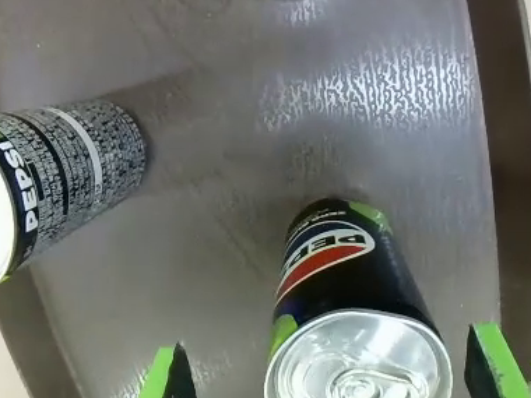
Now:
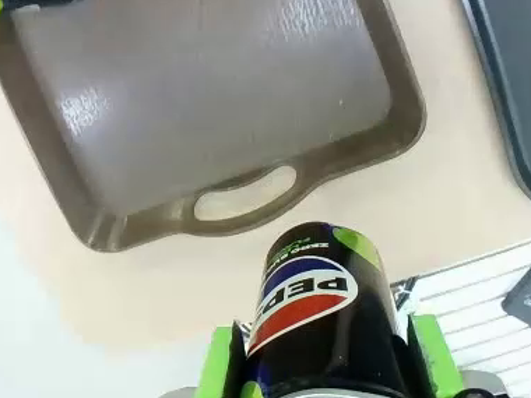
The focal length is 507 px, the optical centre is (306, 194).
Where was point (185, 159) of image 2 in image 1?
out of view
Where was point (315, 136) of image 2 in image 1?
out of view
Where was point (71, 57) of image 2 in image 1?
[90, 272]
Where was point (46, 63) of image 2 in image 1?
[51, 266]
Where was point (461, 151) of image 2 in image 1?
out of view
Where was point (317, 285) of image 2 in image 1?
moved
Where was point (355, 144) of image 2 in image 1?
out of view
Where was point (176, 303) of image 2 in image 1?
out of view
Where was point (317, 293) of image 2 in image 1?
moved
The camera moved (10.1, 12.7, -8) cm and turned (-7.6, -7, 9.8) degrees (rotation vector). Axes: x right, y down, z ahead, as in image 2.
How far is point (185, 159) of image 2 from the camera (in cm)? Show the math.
Same point in image 1: out of view, so can't triangulate
Estimated depth ≈ 37.2 cm
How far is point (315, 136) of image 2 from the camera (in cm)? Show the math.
Same point in image 1: out of view, so can't triangulate
Estimated depth ≈ 35.7 cm
